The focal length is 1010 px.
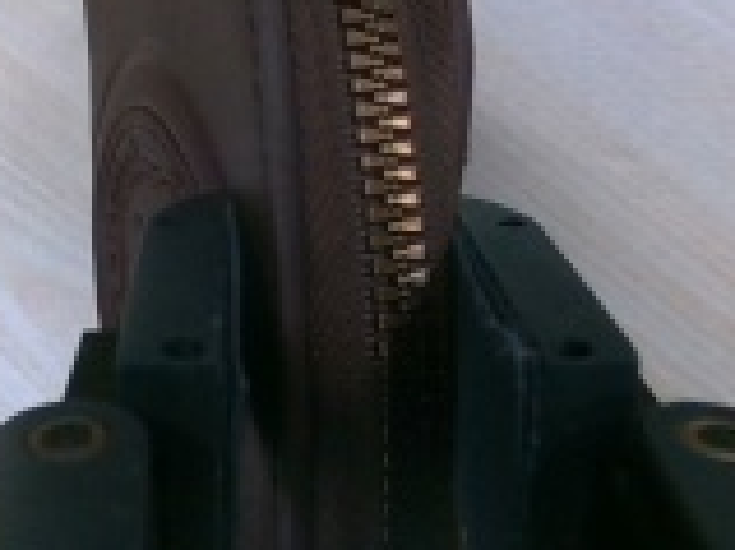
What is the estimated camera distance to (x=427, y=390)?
96mm

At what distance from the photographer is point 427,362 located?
9.6 centimetres

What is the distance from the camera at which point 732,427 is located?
0.253 ft

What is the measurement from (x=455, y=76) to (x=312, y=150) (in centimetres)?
2.3

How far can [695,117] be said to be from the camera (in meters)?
0.183

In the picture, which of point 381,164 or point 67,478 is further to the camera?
point 381,164

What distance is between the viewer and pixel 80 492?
0.065 m

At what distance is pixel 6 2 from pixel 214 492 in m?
0.144

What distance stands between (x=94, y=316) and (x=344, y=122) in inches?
4.74

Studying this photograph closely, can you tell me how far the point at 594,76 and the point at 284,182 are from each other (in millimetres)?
102

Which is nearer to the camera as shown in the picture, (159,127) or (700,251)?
(159,127)

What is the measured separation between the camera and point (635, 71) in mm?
182

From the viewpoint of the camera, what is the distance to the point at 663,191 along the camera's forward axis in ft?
0.612

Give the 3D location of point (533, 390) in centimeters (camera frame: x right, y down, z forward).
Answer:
(1.2, 0.9, 7.8)

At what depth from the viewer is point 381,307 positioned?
0.310 ft

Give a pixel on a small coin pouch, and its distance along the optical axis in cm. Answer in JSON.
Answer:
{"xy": [284, 238], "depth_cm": 9.6}

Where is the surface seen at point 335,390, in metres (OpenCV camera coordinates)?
(-0.003, 0.011, 0.094)

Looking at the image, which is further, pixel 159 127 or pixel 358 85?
pixel 159 127
